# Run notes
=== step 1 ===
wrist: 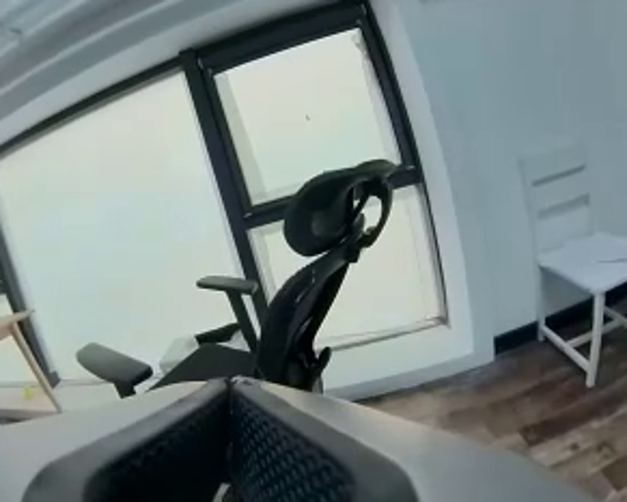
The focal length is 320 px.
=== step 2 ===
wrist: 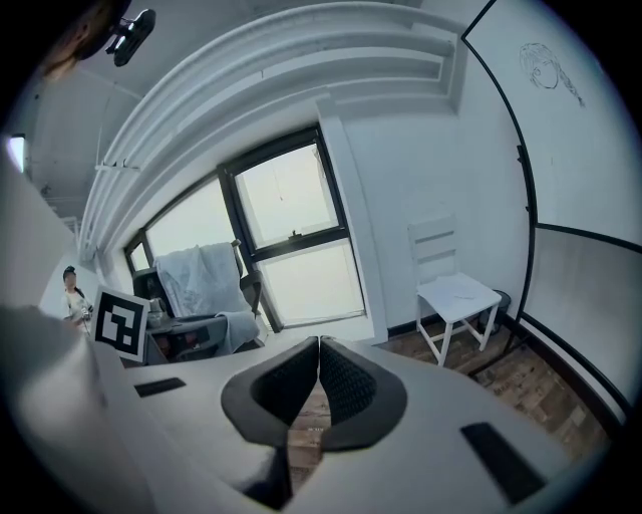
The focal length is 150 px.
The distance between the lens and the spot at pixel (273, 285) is 1.42 m.
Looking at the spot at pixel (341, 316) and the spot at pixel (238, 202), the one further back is the spot at pixel (341, 316).
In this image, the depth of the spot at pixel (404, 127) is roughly 0.73 m.
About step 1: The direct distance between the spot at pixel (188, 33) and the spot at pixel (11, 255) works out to 1.83 m.
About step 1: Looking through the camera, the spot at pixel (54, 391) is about 1.70 m away.
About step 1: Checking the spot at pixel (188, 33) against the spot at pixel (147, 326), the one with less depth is the spot at pixel (188, 33).
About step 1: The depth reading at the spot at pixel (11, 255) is 1.58 m.
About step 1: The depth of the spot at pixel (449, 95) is 1.22 m.
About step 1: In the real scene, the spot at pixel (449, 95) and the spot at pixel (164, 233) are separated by 1.49 m, point to point.
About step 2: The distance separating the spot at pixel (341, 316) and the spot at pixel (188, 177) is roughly 1.96 m.
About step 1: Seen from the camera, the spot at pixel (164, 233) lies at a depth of 1.60 m.
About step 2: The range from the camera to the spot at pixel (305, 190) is 1.17 m.
